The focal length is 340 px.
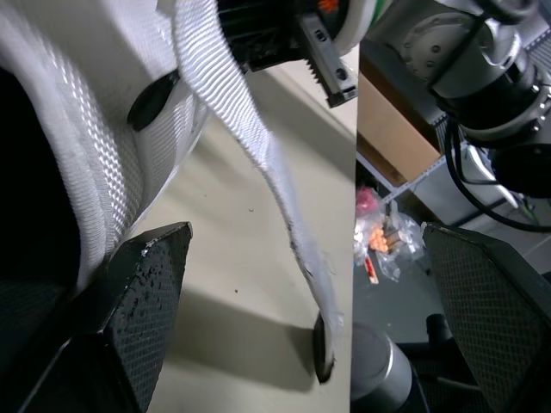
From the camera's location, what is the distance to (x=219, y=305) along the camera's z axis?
5.20 inches

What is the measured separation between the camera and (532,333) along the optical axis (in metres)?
0.059

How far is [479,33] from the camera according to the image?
190 mm

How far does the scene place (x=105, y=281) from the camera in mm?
63

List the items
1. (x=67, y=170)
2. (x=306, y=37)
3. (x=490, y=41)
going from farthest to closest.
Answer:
(x=490, y=41) > (x=306, y=37) > (x=67, y=170)

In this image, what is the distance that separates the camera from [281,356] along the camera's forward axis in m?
0.138

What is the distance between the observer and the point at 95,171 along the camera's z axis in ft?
0.213

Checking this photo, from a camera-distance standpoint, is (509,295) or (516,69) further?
(516,69)

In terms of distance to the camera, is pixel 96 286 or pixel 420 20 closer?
pixel 96 286

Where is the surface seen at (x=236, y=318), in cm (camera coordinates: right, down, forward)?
(-1.6, 4.5, 13.4)

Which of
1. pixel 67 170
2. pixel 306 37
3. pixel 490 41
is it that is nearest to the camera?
pixel 67 170

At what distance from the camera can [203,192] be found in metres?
0.164

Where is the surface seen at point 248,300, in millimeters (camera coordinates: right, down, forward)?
(-12, 40, 143)

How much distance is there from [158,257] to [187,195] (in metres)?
0.084

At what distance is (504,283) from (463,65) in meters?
0.192

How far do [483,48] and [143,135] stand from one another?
0.686 ft

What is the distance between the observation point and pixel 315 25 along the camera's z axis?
0.140 m

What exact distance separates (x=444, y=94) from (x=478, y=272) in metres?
0.195

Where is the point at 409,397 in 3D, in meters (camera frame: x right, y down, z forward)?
(0.123, 0.178, 0.309)

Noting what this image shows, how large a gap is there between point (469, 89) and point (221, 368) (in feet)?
0.734

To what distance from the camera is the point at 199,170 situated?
171 mm

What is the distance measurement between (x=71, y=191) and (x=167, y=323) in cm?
3.6

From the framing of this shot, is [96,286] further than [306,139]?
No
